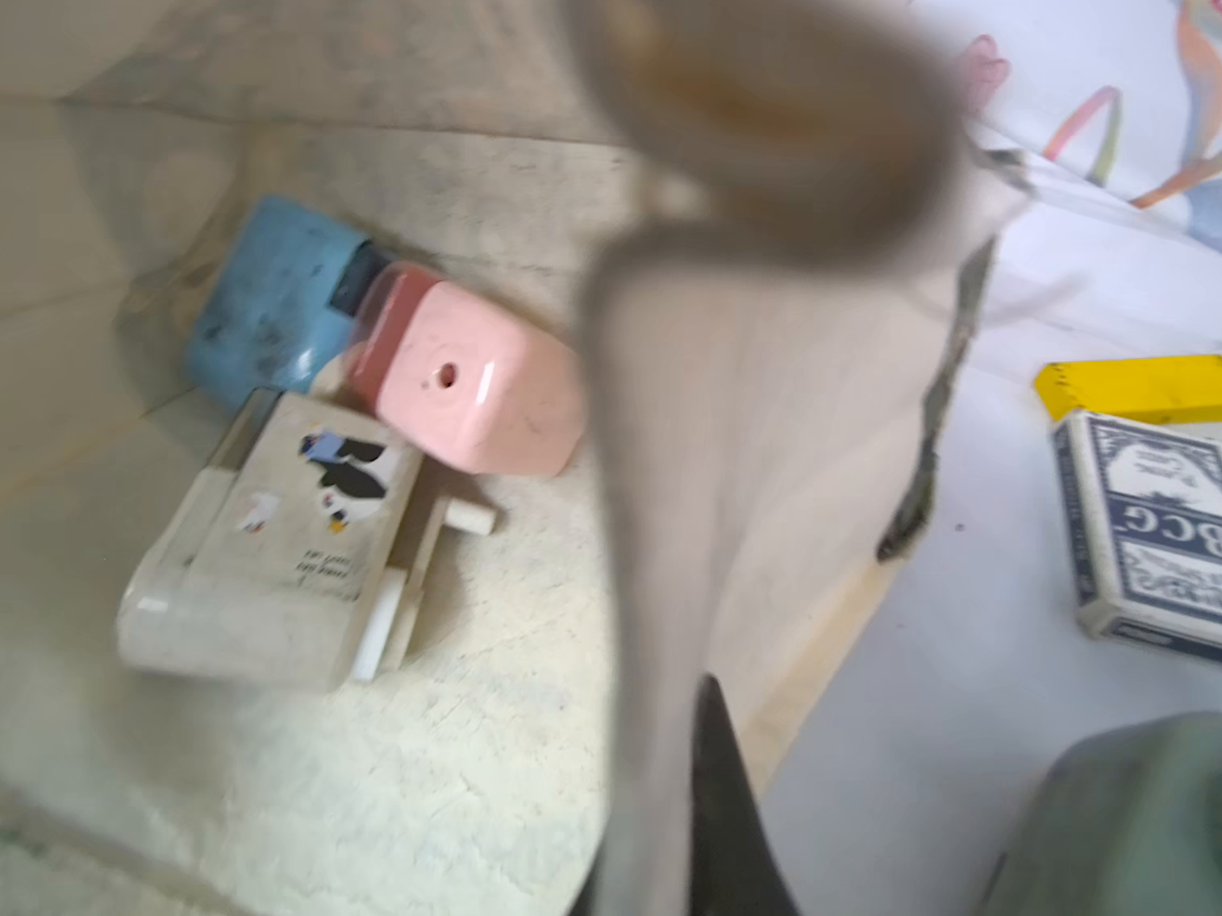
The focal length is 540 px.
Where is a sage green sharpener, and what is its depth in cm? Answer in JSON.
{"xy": [1165, 827], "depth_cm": 12.2}
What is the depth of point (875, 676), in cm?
20.0
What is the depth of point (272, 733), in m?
0.179
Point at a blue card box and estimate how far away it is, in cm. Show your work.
Pixel: (1165, 541)
Endpoints: (1164, 429), (1198, 655)
Apparent span = √((1198 - 1164)² + (655 - 429)²) = 229 px
Physical span ≈ 8.8 cm
Depth = focal length × physical span / apparent span = 540 × 8.8 / 229 = 20.8 cm
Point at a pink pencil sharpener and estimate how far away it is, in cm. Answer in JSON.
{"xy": [472, 392], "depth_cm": 17.7}
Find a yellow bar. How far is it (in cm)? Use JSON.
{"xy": [1141, 388], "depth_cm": 25.3}
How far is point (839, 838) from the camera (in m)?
0.173
